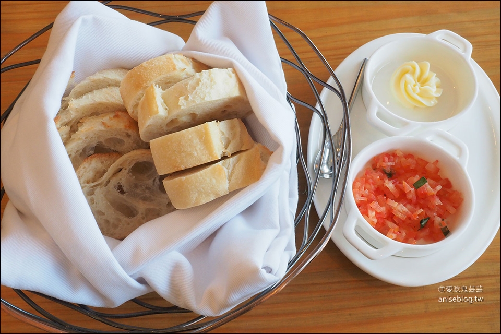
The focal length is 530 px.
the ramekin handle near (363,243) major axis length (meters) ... 0.04
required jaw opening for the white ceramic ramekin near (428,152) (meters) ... 0.09
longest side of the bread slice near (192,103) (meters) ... 0.07
